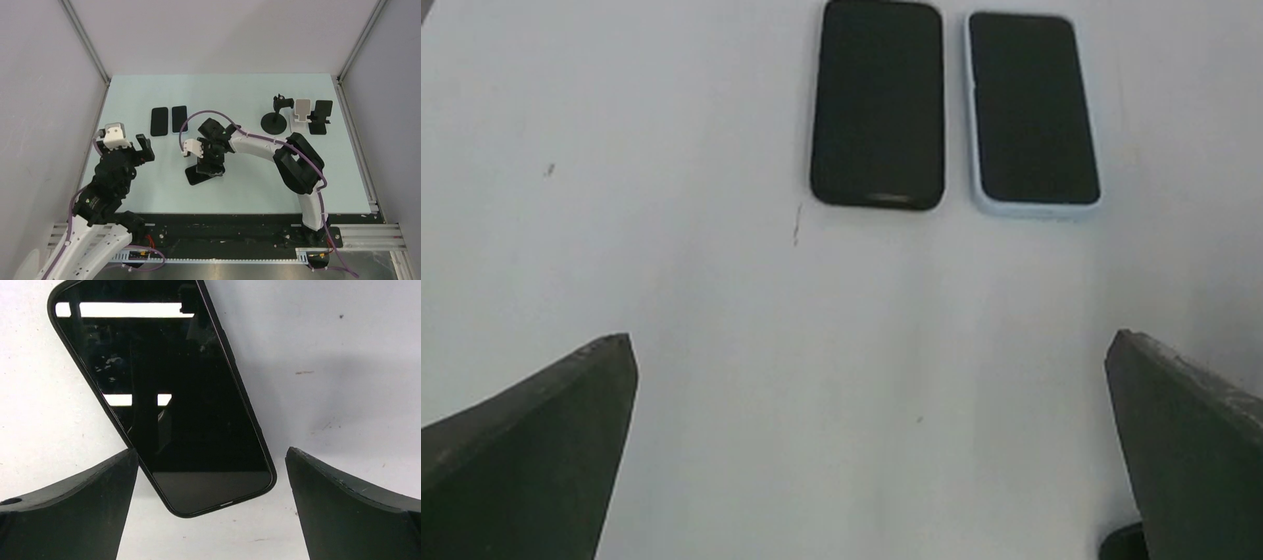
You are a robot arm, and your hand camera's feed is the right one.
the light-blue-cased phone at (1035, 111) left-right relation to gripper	Right
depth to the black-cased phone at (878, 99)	476 mm
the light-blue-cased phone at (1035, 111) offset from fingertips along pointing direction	284 mm
